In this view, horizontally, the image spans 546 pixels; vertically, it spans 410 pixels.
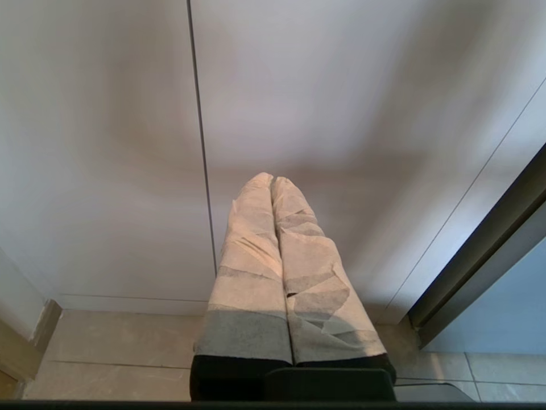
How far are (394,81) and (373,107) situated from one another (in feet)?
0.14

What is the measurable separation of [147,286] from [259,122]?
0.55m

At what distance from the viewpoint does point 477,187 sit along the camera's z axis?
64.4 cm

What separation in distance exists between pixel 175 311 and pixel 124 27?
0.77 meters

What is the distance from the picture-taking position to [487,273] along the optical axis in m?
0.78

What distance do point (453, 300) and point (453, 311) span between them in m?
0.03

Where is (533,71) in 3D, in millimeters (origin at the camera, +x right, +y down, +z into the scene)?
(321, -165, 482)

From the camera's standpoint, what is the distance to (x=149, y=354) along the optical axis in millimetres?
908

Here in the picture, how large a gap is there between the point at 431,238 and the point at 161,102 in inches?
22.92

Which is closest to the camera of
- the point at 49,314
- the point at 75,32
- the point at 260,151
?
the point at 75,32

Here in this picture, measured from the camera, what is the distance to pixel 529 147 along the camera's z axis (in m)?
0.58

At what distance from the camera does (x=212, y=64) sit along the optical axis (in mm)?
435

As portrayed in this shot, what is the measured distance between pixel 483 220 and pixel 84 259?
82.0 centimetres

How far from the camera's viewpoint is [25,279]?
0.79 m

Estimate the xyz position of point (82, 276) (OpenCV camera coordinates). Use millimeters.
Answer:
(-442, 165, 809)

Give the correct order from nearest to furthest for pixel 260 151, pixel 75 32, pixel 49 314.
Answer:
1. pixel 75 32
2. pixel 260 151
3. pixel 49 314

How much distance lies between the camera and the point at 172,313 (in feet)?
3.21

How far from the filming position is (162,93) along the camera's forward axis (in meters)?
0.46

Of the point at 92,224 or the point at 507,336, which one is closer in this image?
the point at 92,224

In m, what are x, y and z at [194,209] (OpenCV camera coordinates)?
(-0.140, 0.007, 0.642)

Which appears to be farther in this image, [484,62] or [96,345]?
[96,345]

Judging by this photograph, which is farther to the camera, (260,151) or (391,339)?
(391,339)

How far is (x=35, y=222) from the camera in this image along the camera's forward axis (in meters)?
0.64
